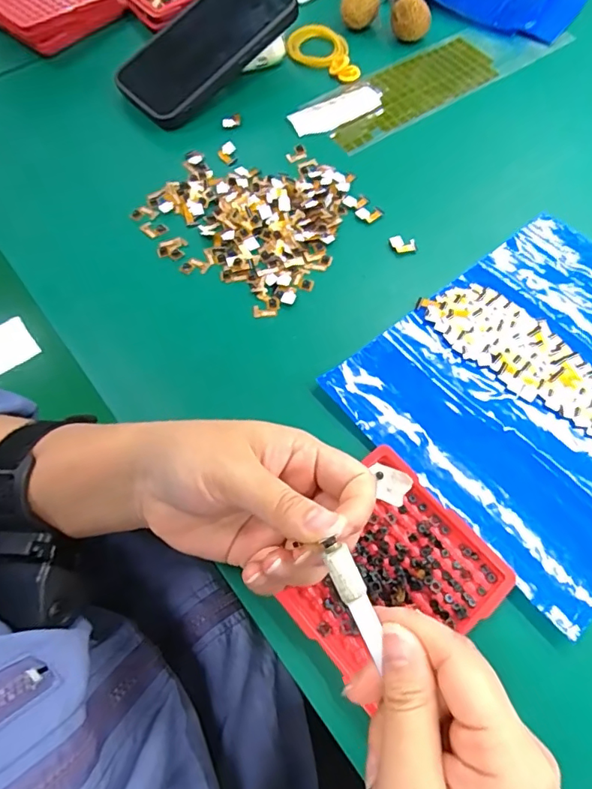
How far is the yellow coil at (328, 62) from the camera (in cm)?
46.0
